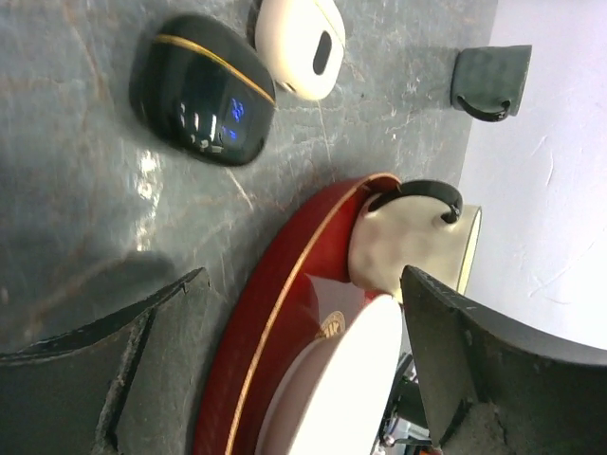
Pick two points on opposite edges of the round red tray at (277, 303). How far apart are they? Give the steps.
Physical size ≈ 20.4 cm
Opposite edges: (194, 435), (394, 176)
Size in pixels = sqrt((394 - 194)^2 + (435 - 176)^2) = 327 px
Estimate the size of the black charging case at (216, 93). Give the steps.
Physical size ≈ 4.8 cm
Opposite edges: (146, 59), (272, 120)
Size in pixels = sqrt((272 - 146)^2 + (120 - 59)^2) = 140 px
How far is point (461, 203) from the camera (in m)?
0.244
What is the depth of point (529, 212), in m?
0.762
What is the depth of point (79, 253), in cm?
11.2
